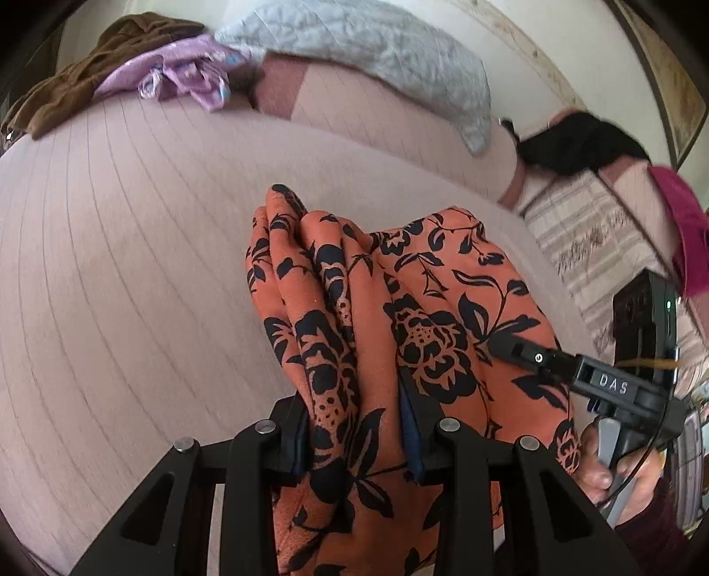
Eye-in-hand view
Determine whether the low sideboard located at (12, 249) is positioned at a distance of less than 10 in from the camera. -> Not in the image
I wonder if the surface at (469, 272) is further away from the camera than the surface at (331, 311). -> Yes
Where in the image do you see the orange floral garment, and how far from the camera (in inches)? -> (434, 319), 6.1 in
